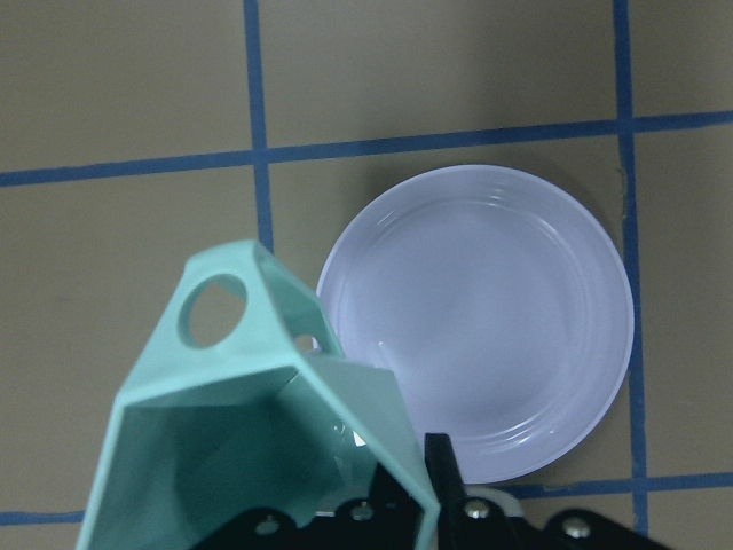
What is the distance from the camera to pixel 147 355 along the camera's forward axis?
144 millimetres

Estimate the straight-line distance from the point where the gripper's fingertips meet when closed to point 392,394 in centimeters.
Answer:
2.2

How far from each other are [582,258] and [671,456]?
0.151m

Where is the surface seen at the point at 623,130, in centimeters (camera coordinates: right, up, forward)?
(16.5, 9.6, 34.5)

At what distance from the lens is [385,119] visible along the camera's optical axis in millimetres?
352

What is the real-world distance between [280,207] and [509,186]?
0.151 m

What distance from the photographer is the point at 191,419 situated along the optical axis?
0.167m

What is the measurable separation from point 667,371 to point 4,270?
0.461 metres

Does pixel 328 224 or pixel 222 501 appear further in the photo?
pixel 328 224

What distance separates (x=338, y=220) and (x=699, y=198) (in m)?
0.237

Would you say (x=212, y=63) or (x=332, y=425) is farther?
(x=212, y=63)

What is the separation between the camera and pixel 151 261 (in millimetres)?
367

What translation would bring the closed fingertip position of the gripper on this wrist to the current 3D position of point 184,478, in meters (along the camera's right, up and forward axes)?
(-0.069, -0.004, 0.001)

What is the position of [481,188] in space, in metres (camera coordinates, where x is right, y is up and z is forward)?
(0.071, 0.057, 0.339)

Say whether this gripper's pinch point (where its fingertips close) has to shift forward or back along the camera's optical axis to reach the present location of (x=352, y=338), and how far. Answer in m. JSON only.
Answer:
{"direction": "forward", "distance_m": 0.194}

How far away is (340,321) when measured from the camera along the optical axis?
13.85 inches

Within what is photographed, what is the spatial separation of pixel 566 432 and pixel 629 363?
65 mm

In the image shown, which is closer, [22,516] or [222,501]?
[222,501]

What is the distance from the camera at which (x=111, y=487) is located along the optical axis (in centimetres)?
13.6

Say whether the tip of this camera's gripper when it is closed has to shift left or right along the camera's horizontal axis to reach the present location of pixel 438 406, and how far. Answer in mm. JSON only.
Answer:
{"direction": "right", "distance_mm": 34}

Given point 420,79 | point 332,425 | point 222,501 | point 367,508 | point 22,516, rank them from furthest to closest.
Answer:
point 22,516, point 420,79, point 332,425, point 222,501, point 367,508

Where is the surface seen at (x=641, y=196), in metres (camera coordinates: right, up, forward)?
(0.178, 0.053, 0.347)

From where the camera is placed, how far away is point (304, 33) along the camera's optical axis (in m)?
0.352

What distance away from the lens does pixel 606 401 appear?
33.0cm

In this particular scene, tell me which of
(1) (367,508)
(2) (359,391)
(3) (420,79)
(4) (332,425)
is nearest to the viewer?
(1) (367,508)

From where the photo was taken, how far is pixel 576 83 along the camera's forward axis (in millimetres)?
345

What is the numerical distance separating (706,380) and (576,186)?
0.514 feet
